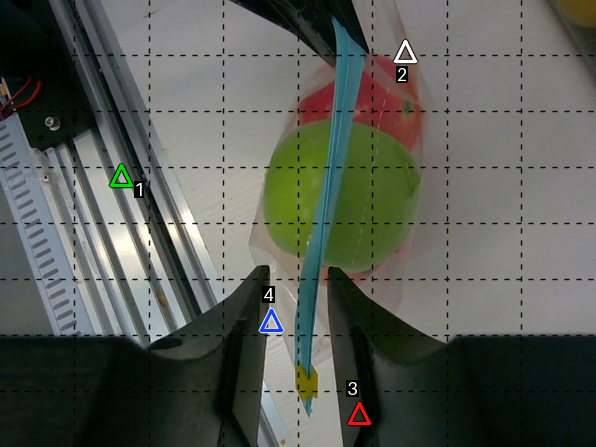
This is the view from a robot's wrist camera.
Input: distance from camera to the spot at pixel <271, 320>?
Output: I'd say 12.6 inches.
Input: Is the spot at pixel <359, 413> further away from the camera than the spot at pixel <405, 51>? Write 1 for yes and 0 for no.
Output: 0
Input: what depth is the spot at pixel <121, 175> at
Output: It's 13.9 inches away.
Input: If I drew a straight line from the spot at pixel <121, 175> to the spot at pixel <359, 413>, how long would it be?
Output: It's about 13.8 inches.
